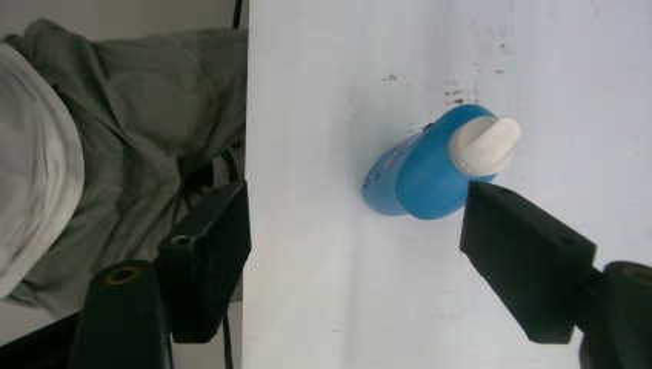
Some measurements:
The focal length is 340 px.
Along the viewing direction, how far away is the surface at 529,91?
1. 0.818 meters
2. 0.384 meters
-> 2.
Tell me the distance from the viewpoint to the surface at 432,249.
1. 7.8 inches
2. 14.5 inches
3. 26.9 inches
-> 2.
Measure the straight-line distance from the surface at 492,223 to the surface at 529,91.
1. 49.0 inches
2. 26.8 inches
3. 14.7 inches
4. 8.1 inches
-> 3.
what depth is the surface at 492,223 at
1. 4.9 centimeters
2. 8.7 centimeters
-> 2.
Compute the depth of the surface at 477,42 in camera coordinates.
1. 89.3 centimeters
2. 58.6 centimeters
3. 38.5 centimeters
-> 3.
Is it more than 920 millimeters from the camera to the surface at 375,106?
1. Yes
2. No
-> 2.
